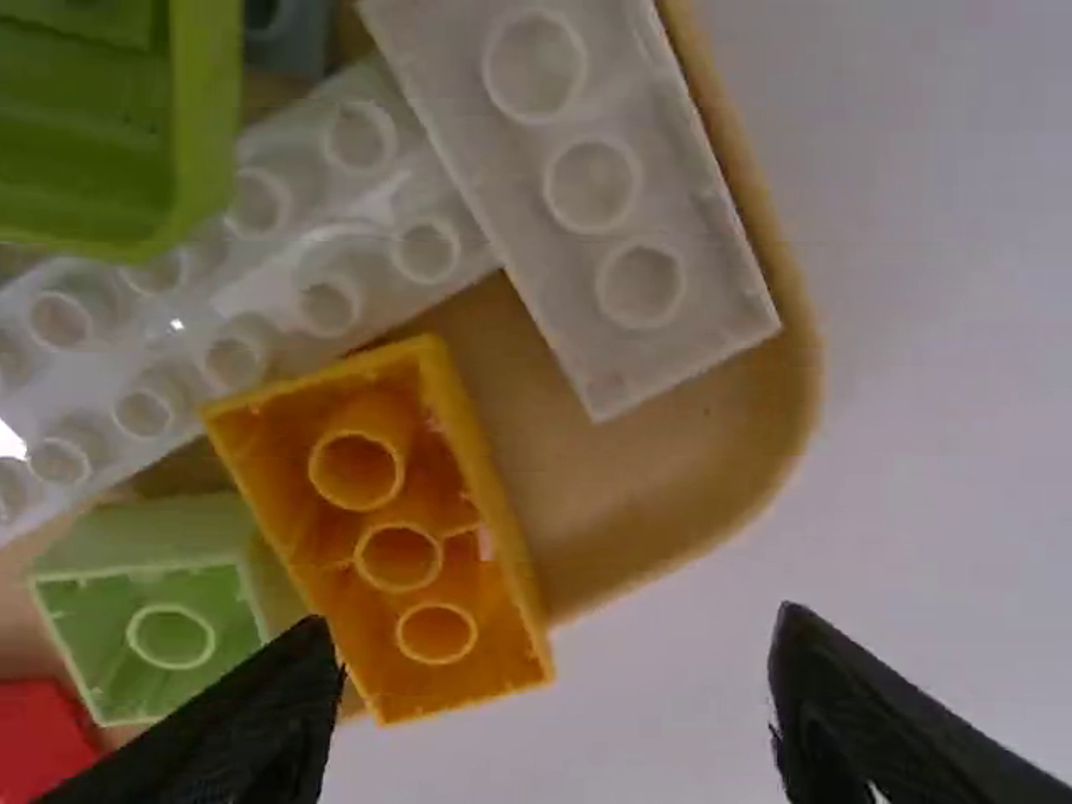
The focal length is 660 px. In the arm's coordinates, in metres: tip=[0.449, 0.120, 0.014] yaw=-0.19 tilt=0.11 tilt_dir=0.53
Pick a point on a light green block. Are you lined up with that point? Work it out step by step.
Light green block: at (159, 622)
Spot straight below the gripper: (543, 559)
Gap right in the image ≈ -0.062 m
Gap up in the image ≈ -0.002 m
Image right, in the arm's axes = (cos(yaw), sin(yaw)) = (cos(-0.19), sin(-0.19)) = (0.982, -0.189)
Image up, in the arm's axes = (-sin(yaw), cos(yaw)) = (0.189, 0.982)
Move = gap right * image right + gap up * image up = -0.062 * (0.982, -0.189) + (-0.002) * (0.189, 0.982) = (-0.061, 0.010) m
New position = tip + move = (0.449, 0.120) + (-0.061, 0.010) = (0.388, 0.130) m
Length of the move = sqrt((-0.061)^2 + 0.010^2) = 0.062 m
Lined up (within 0.02 m)? 0.062 >= 0.02, so no
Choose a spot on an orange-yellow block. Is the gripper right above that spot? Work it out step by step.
Orange-yellow block: at (399, 533)
Spot straight below the gripper: (543, 559)
Gap right in the image ≈ -0.022 m
Gap up in the image ≈ 0.011 m
Image right, in the arm's axes = (cos(yaw), sin(yaw)) = (cos(-0.19), sin(-0.19)) = (0.982, -0.189)
Image up, in the arm's axes = (-sin(yaw), cos(yaw)) = (0.189, 0.982)
Move = gap right * image right + gap up * image up = -0.022 * (0.982, -0.189) + 0.011 * (0.189, 0.982) = (-0.020, 0.015) m
New position = tip + move = (0.449, 0.120) + (-0.020, 0.015) = (0.429, 0.135) m
Length of the move = sqrt((-0.020)^2 + 0.015^2) = 0.025 m
Lined up (within 0.02 m)? 0.025 >= 0.02, so no
